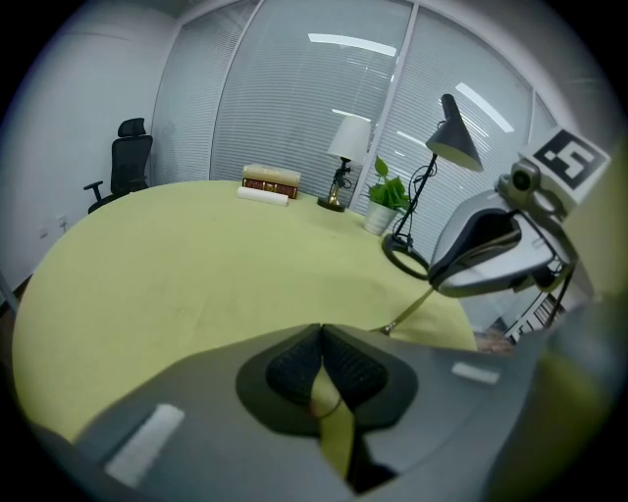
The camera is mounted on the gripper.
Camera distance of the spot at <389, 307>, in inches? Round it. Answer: The distance between the lens and the spot at <389, 307> is 8 inches.
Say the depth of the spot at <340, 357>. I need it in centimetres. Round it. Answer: In camera coordinates, the spot at <340, 357> has a depth of 8 centimetres.
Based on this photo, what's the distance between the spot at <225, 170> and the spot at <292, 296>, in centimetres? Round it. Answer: In the real scene, the spot at <225, 170> and the spot at <292, 296> are separated by 118 centimetres, point to point.
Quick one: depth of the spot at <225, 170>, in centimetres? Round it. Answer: Along the camera's viewing axis, the spot at <225, 170> is 91 centimetres out.
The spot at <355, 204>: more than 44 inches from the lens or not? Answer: No.
